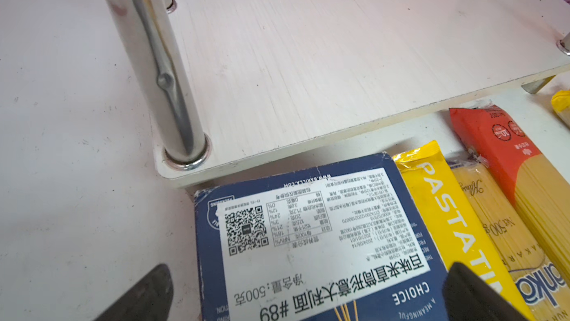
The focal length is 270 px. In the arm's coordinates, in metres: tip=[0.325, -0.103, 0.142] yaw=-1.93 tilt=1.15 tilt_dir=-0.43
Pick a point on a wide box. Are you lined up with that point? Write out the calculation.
Wide box: pixel (315, 268)
Where the gripper would land if it went straight down: (287, 306)
Gap right in the image ≈ 0.015 m
Gap up in the image ≈ 0.017 m
Image right, in the arm's axes = (cos(yaw), sin(yaw)) = (cos(-1.93), sin(-1.93)) = (-0.352, -0.936)
Image up, in the arm's axes = (-sin(yaw), cos(yaw)) = (0.936, -0.352)
Move = gap right × image right + gap up × image up = 0.015 × (-0.352, -0.936) + 0.017 × (0.936, -0.352) = (0.011, -0.020) m
Target = tip + move = (0.325, -0.103) + (0.011, -0.020) = (0.336, -0.123) m
Length of the move = √(0.011² + (-0.020)²) = 0.023 m
Lined up (within 0.02 m)? 0.023 ≥ 0.02, so no
